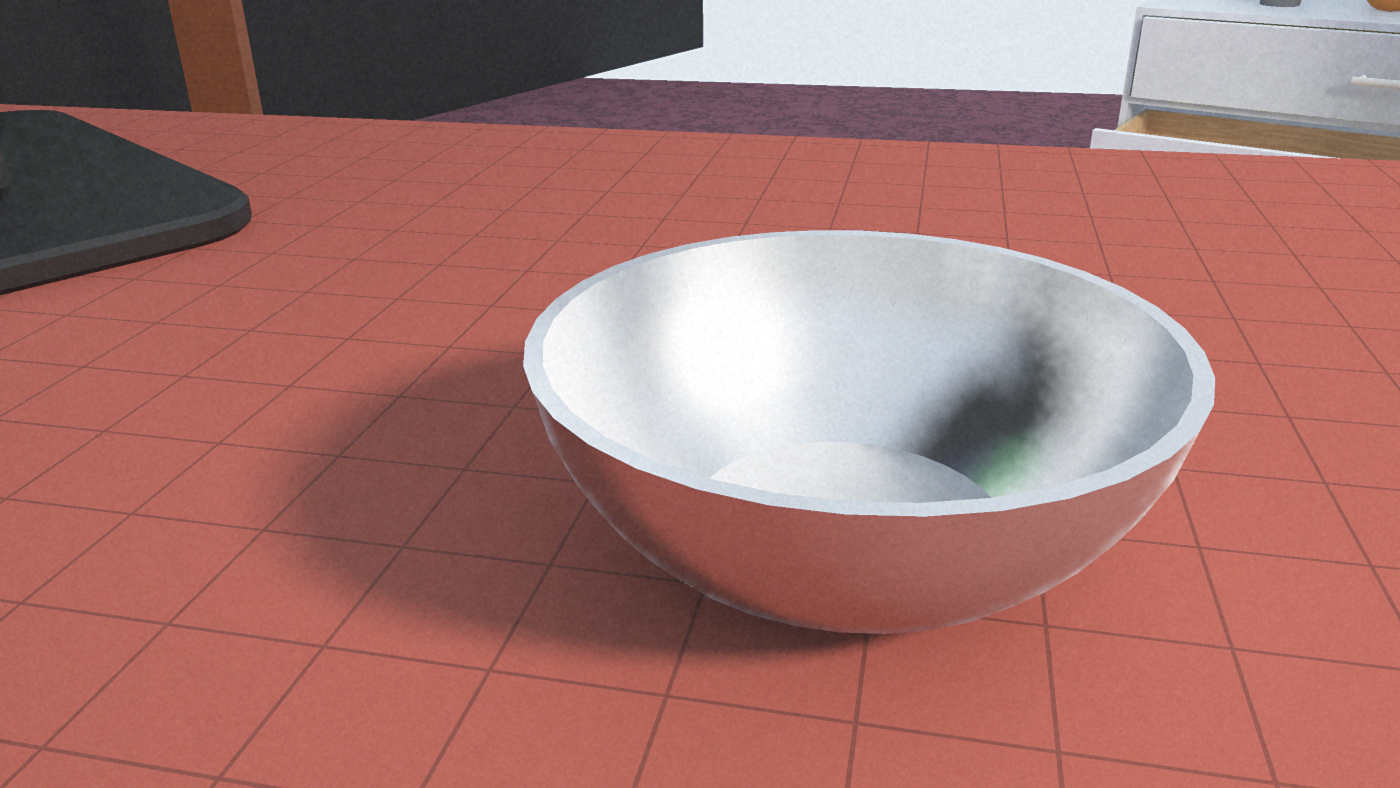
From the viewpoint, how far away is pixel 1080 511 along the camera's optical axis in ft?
0.452

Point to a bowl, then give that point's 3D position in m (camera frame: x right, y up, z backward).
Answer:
(865,419), at (0.034, -0.005, -0.222)

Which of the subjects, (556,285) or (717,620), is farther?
(556,285)

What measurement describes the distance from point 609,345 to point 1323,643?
5.05 inches

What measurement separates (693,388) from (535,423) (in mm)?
41

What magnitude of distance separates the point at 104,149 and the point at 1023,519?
16.00 inches

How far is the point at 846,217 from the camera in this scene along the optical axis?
36.7 centimetres

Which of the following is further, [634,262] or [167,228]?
[167,228]

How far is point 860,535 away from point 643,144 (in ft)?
1.146

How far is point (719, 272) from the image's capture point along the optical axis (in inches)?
8.74

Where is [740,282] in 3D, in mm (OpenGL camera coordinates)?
(8, 23, -225)

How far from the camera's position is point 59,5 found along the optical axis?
9.745 feet

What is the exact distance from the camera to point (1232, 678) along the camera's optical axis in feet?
0.539

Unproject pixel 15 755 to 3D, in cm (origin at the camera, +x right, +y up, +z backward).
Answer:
(-9.5, -5.0, -15.3)

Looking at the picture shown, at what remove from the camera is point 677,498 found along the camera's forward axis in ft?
0.462

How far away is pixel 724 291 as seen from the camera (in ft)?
0.732

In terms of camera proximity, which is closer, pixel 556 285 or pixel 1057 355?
pixel 1057 355

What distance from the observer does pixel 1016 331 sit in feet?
0.699
